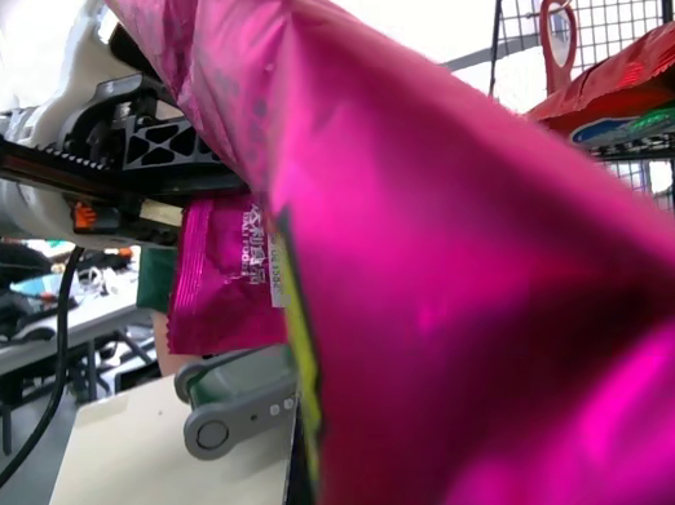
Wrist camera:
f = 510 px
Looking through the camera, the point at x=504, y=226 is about 7 centimetres away.
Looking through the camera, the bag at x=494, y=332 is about 7 centimetres away.
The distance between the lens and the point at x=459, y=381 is 7 centimetres.
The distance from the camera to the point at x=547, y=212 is 7 centimetres.
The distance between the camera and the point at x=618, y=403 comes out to 6 centimetres.
